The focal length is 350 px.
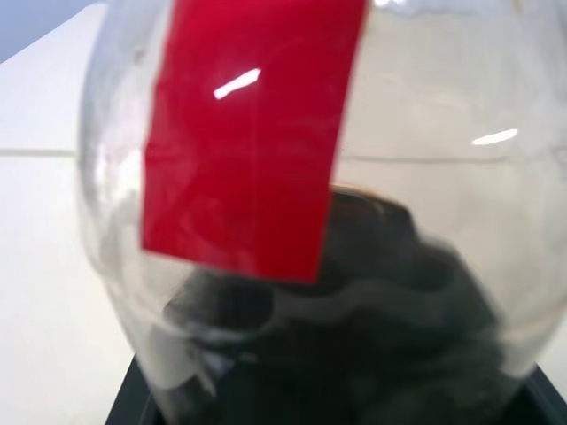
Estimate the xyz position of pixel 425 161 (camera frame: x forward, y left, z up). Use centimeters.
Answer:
(18.3, -7.5, 2.7)

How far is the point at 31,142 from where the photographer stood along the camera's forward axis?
26.8 cm

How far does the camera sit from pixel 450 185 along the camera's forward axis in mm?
173

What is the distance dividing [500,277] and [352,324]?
8.7cm

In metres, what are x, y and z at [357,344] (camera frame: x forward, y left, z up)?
(0.083, -0.018, -0.031)

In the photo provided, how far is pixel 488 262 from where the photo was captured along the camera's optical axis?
5.74 inches

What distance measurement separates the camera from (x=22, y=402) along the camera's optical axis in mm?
138

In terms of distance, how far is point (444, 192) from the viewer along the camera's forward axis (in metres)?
0.17

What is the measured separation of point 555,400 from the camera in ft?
0.20

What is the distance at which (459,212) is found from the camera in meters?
0.16

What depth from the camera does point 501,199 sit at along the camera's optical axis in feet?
0.55

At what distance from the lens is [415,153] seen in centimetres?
18.6

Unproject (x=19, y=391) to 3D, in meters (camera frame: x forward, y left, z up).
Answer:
(0.141, 0.107, -0.073)
